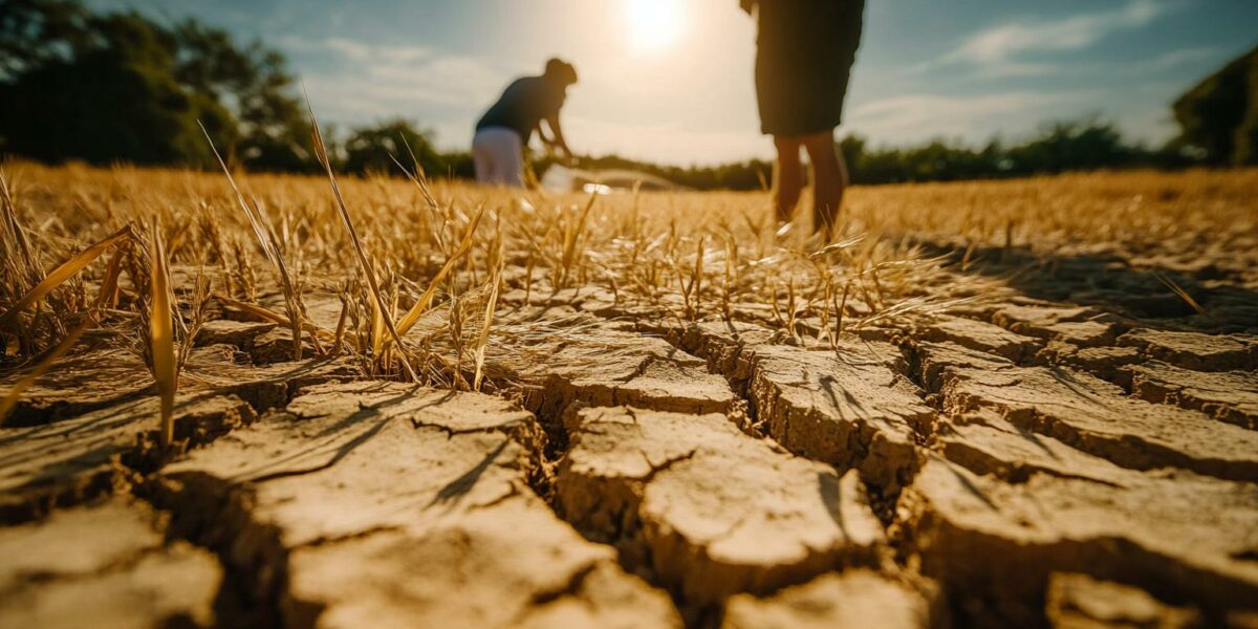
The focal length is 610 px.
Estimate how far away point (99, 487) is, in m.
0.363
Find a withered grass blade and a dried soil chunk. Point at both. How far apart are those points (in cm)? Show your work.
Withered grass blade: pixel (356, 240), depth ~ 43.6 cm
Dried soil chunk: pixel (710, 503), depth ~ 37.2 cm
Offset in the image plane ~ 29.9 cm
Depth offset = 43.6 - 37.2 = 6.4 cm
Distance = sqrt(offset in the image plane**2 + depth offset**2) = sqrt(29.9**2 + 6.4**2) = 30.6 cm
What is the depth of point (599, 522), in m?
0.378
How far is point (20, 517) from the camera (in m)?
0.344
